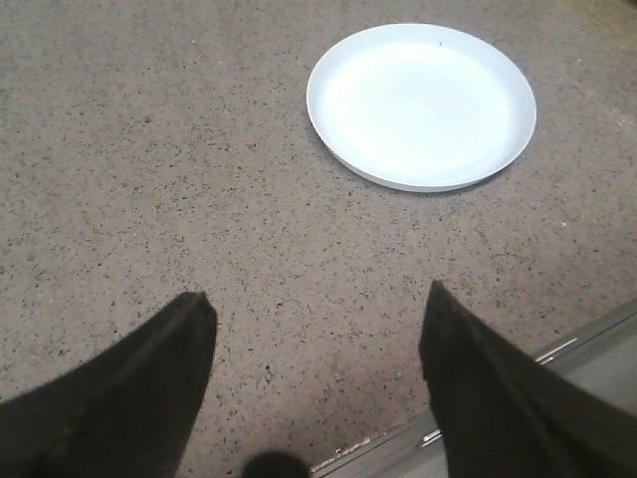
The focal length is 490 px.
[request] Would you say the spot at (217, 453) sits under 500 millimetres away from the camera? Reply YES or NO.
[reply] YES
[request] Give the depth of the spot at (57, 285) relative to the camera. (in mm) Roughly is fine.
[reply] 326 millimetres
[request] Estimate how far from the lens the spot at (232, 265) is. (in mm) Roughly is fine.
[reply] 335 millimetres
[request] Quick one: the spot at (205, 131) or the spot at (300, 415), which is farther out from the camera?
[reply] the spot at (205, 131)
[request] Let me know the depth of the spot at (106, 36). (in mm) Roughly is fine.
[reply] 467 millimetres
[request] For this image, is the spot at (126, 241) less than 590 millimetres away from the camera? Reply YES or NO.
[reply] YES
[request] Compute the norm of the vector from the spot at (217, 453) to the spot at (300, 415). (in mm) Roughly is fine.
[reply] 49 millimetres
